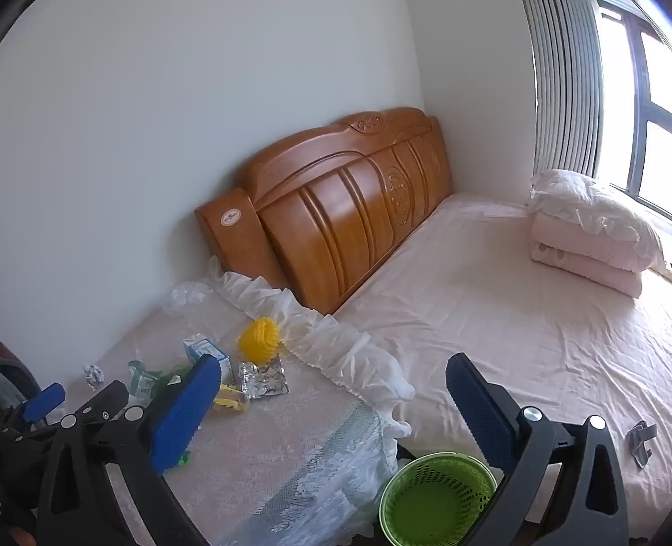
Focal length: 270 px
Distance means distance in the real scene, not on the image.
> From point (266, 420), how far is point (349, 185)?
0.783 m
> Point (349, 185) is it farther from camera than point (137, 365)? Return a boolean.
true
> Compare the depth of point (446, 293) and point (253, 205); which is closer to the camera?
point (253, 205)
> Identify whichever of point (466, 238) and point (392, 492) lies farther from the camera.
point (466, 238)
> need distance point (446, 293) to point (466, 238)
0.404 m
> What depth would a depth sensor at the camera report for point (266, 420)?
0.353 m
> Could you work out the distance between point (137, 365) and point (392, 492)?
0.605 m
